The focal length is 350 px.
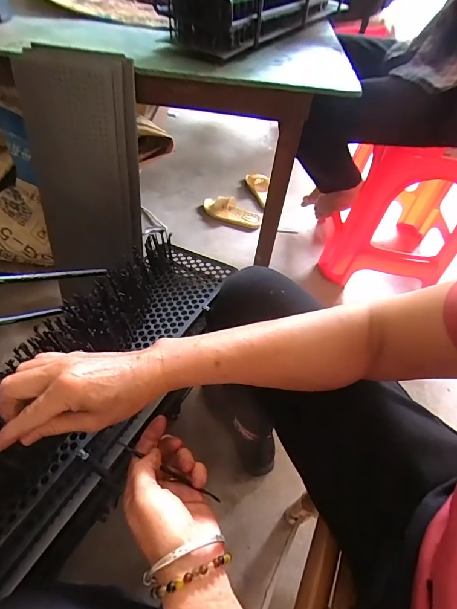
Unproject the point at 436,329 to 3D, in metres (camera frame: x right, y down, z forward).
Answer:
(0.179, 0.022, 0.298)

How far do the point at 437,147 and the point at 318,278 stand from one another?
1.605 ft

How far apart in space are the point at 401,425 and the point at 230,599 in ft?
0.783

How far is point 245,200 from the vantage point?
4.695ft

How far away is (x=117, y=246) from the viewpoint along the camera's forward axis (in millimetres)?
698

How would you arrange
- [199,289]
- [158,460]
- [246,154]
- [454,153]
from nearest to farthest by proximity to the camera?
[158,460] < [199,289] < [454,153] < [246,154]

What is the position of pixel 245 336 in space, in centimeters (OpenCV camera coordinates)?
(1.6, 3.0, 33.0)

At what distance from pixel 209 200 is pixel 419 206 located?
79.2 cm

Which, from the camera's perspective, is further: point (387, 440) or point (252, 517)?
point (252, 517)

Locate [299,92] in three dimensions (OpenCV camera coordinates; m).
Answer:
(0.116, -0.348, 0.567)

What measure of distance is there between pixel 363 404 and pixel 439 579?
16.1cm

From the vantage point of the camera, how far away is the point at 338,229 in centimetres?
110.9

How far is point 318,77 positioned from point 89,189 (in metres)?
0.560

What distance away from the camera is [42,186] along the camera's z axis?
621 mm

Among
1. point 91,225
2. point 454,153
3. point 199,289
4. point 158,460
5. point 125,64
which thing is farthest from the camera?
point 454,153

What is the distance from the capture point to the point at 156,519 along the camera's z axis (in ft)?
0.840

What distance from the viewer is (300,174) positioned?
51.63 inches

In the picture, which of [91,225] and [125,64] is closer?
[125,64]

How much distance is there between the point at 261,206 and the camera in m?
1.416

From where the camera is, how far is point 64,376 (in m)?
0.267

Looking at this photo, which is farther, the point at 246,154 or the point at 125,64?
the point at 246,154

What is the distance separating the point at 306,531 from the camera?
2.225ft

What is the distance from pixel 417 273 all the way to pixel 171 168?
3.416 feet
